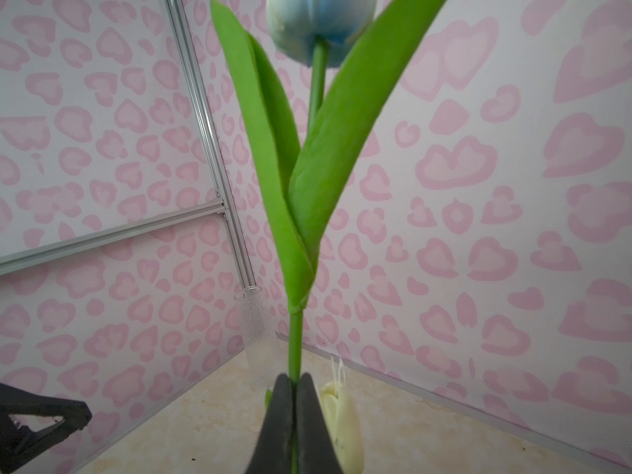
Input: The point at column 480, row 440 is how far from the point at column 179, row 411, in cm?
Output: Around 56.8 centimetres.
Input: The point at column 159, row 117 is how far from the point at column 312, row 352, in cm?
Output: Around 69.6 centimetres.
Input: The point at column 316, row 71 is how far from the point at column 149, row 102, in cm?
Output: Around 75.7 centimetres.
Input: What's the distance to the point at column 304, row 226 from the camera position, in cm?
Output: 8.2 centimetres or so.
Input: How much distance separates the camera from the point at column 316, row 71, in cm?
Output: The point at column 316, row 71 sits about 8.4 centimetres away.
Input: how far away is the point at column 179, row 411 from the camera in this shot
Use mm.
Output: I'd estimate 560 millimetres.
